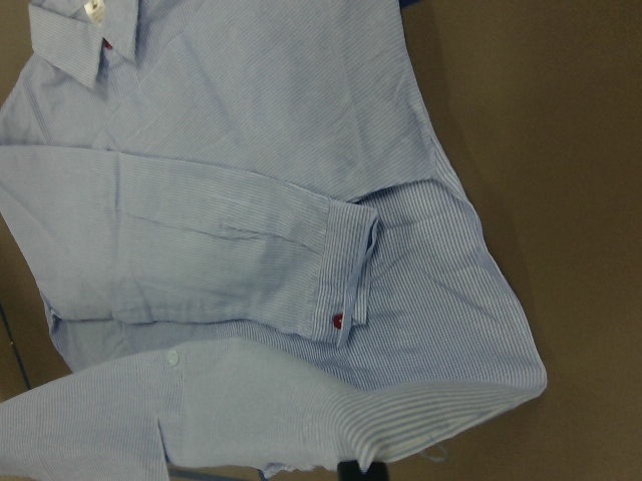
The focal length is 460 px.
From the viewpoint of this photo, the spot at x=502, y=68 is 290 mm away.
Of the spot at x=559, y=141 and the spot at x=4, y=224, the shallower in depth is the spot at x=559, y=141.
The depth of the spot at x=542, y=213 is 300 mm.
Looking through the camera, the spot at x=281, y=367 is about 212 mm away.
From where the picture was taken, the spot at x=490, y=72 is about 294 mm away.
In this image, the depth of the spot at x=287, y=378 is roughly 204 mm.
